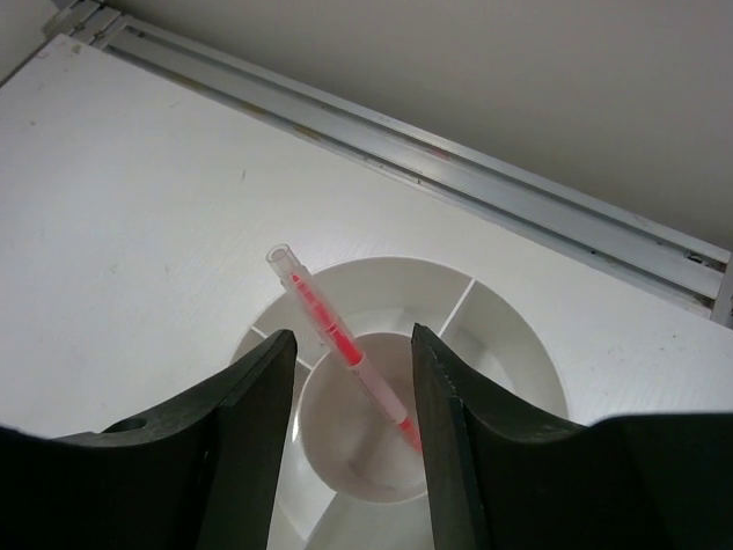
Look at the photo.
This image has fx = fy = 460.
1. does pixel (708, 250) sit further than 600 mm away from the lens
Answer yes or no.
No
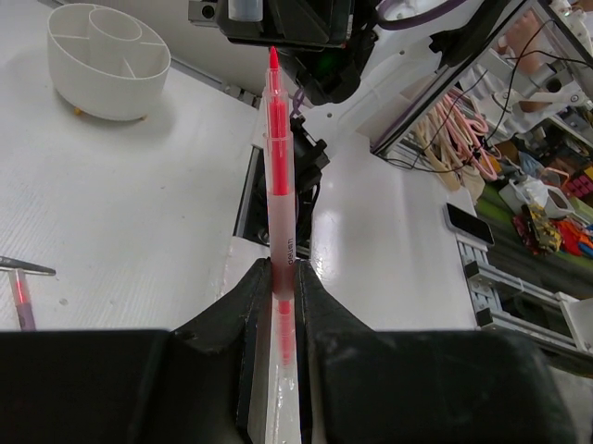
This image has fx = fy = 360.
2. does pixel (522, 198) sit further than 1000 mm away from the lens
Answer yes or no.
Yes
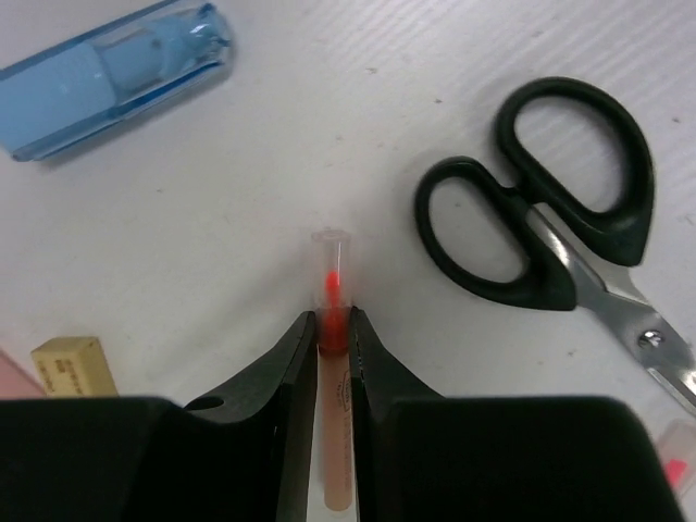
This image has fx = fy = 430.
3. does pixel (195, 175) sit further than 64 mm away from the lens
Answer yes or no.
Yes
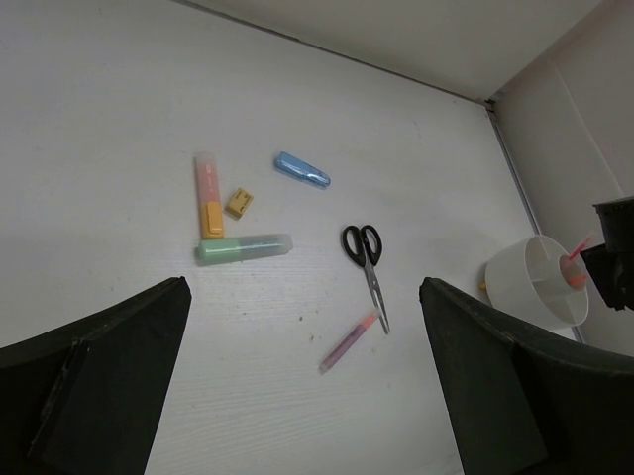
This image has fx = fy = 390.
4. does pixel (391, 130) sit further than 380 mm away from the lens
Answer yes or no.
Yes
